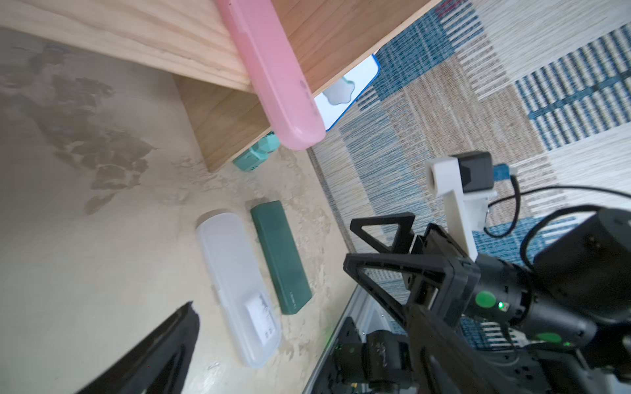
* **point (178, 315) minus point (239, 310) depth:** -24.4 cm
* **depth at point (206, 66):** 14.8 cm
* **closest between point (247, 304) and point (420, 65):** point (247, 304)
